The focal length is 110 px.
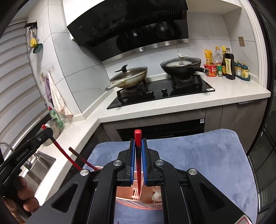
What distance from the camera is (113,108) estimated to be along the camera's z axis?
2.468ft

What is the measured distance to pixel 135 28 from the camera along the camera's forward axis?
2.178 feet

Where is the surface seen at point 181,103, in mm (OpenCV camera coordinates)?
(228, -67, 541)

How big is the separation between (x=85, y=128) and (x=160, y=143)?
48.2cm

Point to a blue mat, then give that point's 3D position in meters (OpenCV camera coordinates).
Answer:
(198, 155), at (0.213, 0.141, 0.318)

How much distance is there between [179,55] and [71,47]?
85.0 cm

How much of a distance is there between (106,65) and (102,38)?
1.246 ft

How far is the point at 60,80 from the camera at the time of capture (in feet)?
1.947

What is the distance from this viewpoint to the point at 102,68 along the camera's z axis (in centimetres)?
103.1

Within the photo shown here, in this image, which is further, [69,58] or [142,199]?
[69,58]

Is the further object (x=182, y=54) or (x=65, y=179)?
(x=182, y=54)

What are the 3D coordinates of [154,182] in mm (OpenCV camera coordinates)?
(11, 47, 63)

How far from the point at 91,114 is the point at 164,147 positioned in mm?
637

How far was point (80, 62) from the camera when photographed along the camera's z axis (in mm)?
725

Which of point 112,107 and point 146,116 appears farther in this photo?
point 112,107

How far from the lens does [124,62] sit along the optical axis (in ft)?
3.350

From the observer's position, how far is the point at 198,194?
0.136 ft

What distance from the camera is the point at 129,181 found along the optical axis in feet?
0.206
